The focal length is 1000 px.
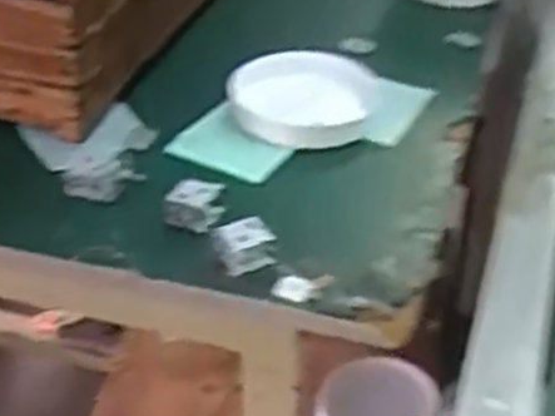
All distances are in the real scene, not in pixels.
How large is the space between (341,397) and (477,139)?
34.4 cm

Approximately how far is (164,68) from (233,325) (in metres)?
0.276

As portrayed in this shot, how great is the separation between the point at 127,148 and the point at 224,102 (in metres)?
0.094

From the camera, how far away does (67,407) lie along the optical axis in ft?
4.788

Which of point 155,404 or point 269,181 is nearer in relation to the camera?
point 269,181

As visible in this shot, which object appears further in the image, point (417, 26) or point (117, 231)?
point (417, 26)

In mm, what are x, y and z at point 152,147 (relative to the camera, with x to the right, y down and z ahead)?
(-96, -46, 777)

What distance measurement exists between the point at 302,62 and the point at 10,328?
2.541 ft

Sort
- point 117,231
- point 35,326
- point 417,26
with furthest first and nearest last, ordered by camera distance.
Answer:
point 35,326, point 417,26, point 117,231

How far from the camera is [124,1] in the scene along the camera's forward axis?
77.4 cm

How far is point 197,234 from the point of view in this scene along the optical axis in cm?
71.2

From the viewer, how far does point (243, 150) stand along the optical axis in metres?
0.805

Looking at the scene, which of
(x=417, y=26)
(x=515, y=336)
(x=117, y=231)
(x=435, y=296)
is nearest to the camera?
(x=515, y=336)

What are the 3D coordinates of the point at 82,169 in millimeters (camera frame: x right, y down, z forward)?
(-146, -28, 760)

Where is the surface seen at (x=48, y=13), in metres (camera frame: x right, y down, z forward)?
(-0.165, -0.140, 0.736)

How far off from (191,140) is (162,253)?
0.123 metres

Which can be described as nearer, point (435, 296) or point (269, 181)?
point (269, 181)

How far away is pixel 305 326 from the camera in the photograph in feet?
2.195

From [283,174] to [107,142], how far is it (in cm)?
13.7

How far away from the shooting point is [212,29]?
36.13 inches

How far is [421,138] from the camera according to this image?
2.581ft

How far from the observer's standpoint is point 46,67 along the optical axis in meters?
0.767

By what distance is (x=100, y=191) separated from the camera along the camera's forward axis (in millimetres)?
733
